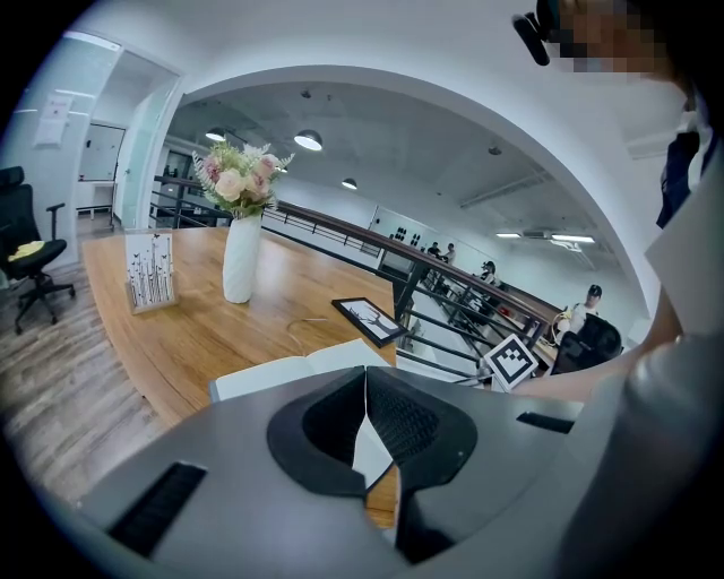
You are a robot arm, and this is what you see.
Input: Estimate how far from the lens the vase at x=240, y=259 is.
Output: 29.6 centimeters
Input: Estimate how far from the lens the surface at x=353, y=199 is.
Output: 519.8 centimeters
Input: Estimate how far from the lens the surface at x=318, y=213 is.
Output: 110.6 centimeters
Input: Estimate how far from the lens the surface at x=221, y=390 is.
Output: 16.2 centimeters
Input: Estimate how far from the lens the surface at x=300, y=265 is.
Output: 70.8 centimeters
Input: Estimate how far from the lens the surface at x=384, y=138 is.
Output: 309.9 centimeters
